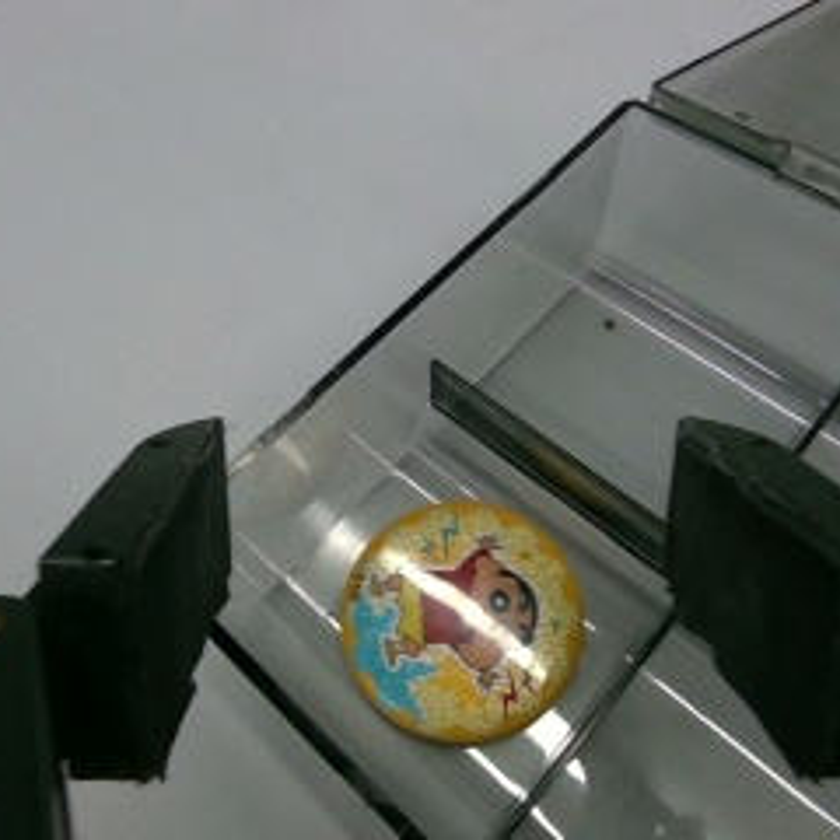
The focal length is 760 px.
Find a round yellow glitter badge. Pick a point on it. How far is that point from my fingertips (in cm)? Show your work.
Where the fingertips would meet: pixel (444, 464), depth ≈ 11.2 cm
Round yellow glitter badge: pixel (460, 614), depth ≈ 13.7 cm
Forward = object depth - fingertip depth = 13.7 - 11.2 = 2.5 cm
Right of the fingertips ≈ 0.5 cm
Down from the fingertips ≈ 2.8 cm
Total distance = √(forward² + right² + down²) = √(2.5² + 0.5² + 2.8²) = 3.8 cm
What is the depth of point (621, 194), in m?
0.161
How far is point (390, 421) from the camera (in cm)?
14.6
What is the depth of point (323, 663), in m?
0.142
